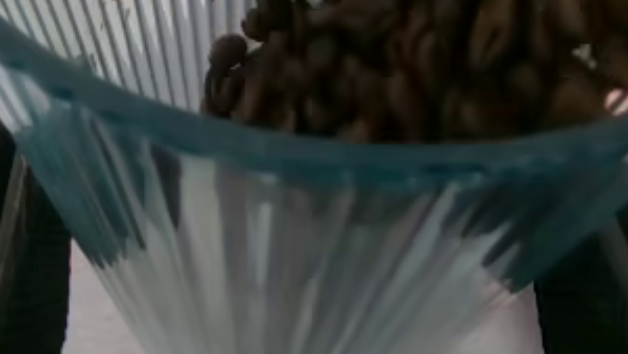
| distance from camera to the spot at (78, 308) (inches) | 15.8 |
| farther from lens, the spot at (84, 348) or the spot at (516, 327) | spot at (84, 348) |
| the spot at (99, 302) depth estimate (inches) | 15.6 |
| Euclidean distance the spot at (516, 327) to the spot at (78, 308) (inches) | 9.7 |
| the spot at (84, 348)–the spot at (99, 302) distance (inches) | 1.1 |
